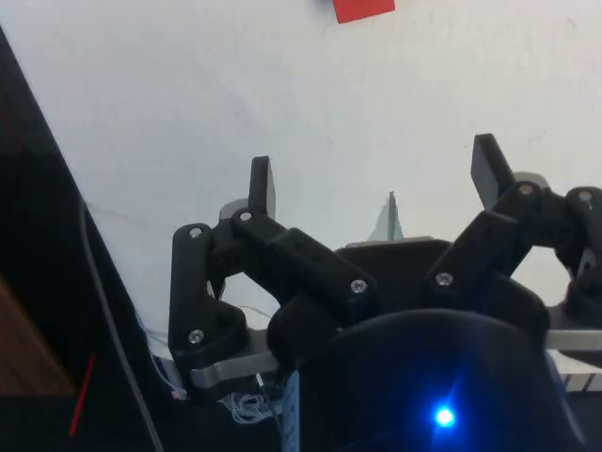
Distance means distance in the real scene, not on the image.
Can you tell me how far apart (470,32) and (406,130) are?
0.401ft

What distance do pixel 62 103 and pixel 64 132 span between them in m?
0.04

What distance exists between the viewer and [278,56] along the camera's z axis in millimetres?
568

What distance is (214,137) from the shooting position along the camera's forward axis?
2.105 ft

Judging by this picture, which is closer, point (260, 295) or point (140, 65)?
point (140, 65)

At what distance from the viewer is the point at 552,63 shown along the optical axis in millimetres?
572

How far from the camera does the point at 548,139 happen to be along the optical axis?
0.64 meters

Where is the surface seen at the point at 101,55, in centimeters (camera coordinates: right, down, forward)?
(-20.0, -17.9, 57.1)

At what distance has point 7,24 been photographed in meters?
0.55

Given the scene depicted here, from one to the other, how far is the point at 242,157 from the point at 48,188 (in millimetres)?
826

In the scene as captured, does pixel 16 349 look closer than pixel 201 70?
No

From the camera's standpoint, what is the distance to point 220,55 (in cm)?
56.8

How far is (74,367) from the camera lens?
1184 millimetres

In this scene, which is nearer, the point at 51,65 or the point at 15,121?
the point at 51,65

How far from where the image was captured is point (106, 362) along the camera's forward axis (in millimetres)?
1226

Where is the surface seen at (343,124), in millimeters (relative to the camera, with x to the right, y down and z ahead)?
(45, -122, 627)

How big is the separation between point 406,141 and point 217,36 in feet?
0.77
